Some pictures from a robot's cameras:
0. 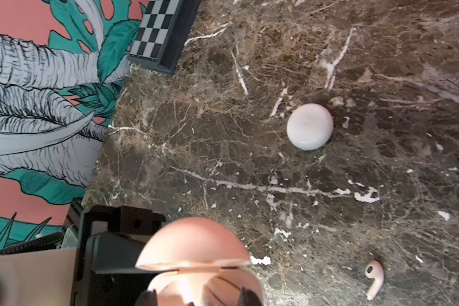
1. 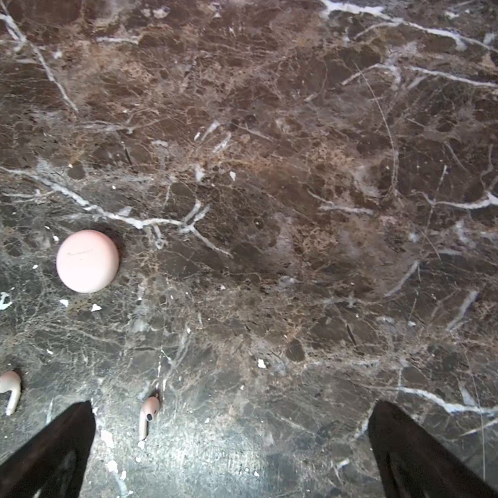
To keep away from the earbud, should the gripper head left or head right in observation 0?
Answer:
left
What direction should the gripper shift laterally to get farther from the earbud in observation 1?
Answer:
right
